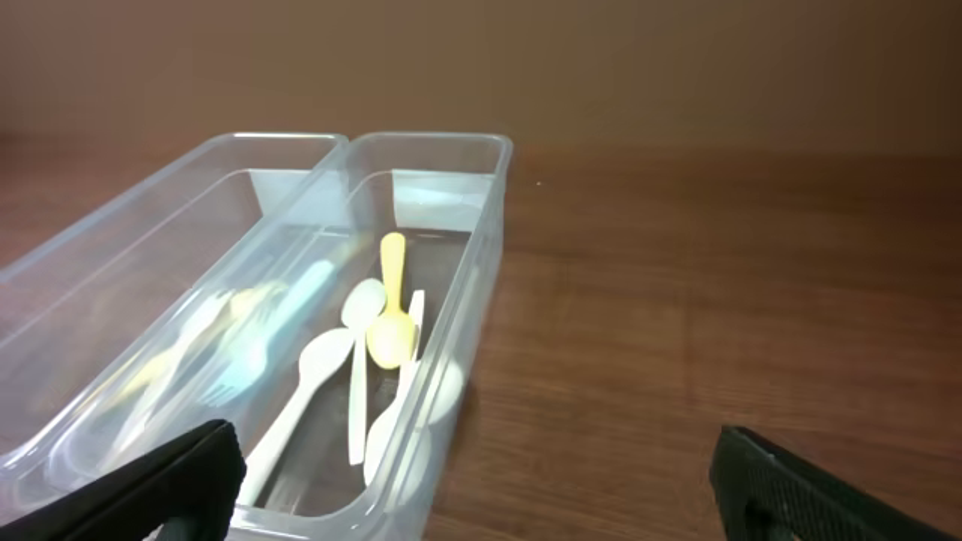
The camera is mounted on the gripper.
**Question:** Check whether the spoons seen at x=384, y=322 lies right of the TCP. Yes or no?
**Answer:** No.

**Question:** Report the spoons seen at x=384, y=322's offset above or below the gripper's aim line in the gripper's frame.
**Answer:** Down 0.104 meters.

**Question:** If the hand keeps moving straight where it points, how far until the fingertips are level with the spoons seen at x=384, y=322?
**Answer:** About 0.222 meters.

